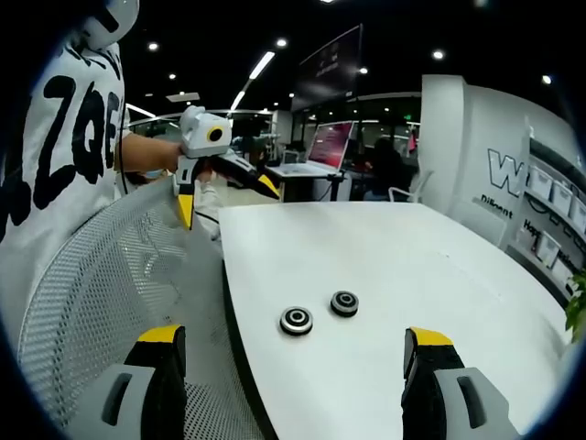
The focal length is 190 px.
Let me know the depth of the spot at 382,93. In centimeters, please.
Depth: 245.5 centimeters.
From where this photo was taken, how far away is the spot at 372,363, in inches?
Roughly 7.5 inches from the viewpoint.
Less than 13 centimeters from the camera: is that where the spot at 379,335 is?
No.
